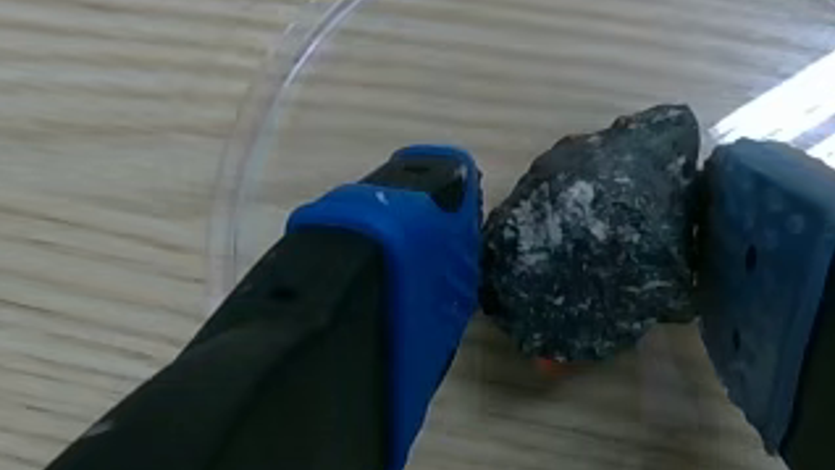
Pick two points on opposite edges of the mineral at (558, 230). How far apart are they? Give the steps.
Real span: about 2.7 cm
Opposite edges: (486, 228), (691, 234)
Apparent span = sqrt((691 - 486)^2 + (234 - 228)^2) = 205 px
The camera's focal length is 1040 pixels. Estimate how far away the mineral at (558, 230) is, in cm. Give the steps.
Depth = focal length * real span / apparent span = 1040 * 2.7 / 205 = 13.7 cm
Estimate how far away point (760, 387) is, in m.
0.125
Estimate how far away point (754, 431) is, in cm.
12.6
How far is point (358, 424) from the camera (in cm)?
10.9
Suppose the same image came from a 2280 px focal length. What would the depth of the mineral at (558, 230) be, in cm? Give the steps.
Depth = focal length * real span / apparent span = 2280 * 2.7 / 205 = 30.0 cm
